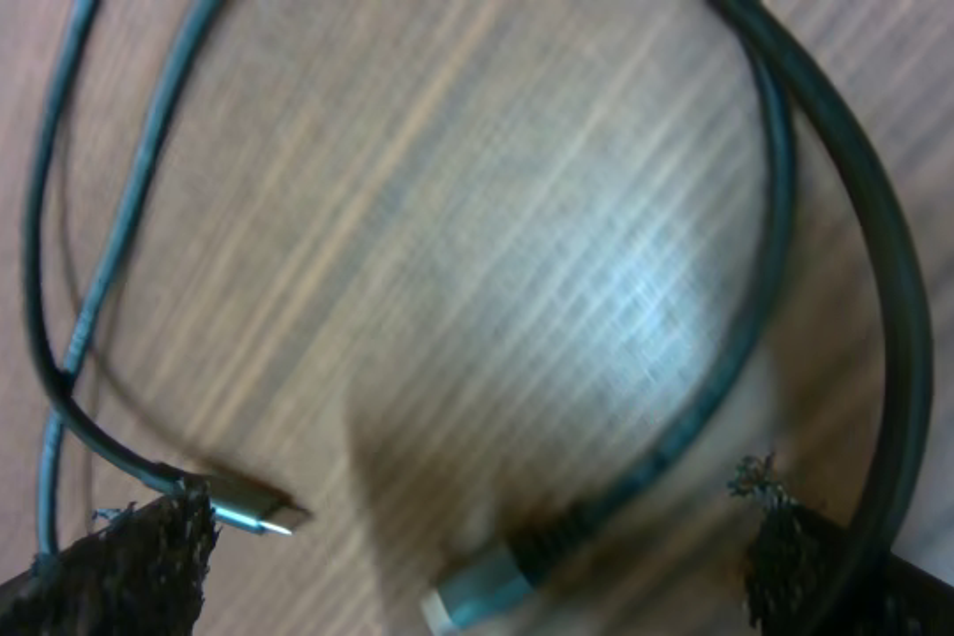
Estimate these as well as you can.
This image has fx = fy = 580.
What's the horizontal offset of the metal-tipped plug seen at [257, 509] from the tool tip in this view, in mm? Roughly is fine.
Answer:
58 to the left
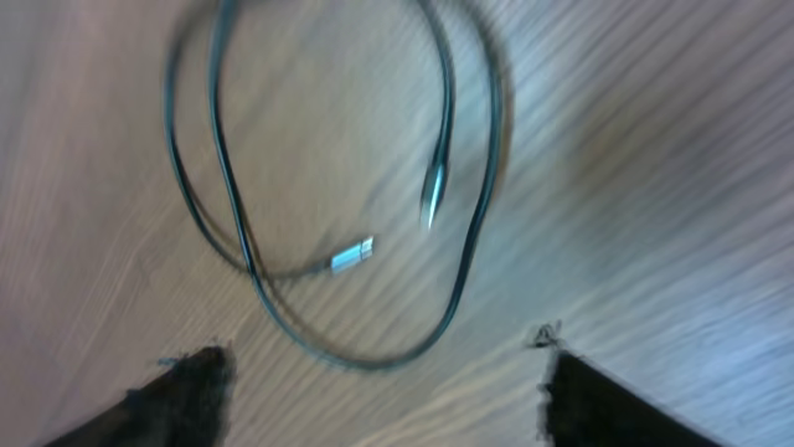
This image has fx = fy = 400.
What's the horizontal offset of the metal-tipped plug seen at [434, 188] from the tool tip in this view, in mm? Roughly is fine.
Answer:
22 to the right
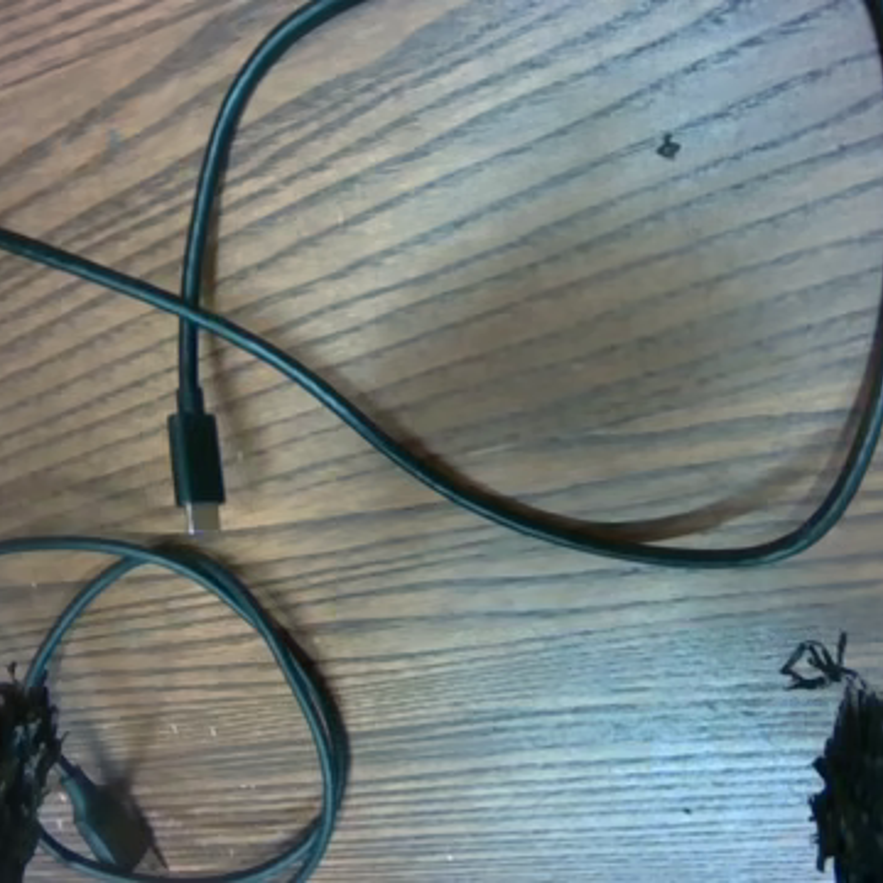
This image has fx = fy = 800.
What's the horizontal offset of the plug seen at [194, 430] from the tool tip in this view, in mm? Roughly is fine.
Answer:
65 to the left
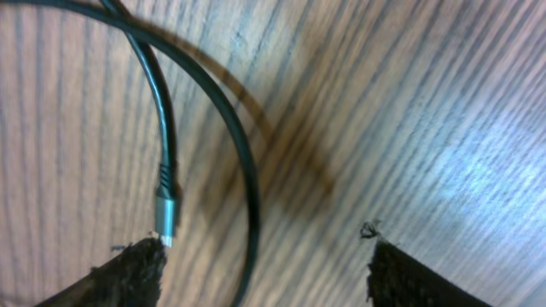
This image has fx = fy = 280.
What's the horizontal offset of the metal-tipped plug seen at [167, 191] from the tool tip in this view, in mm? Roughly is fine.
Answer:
48 to the left
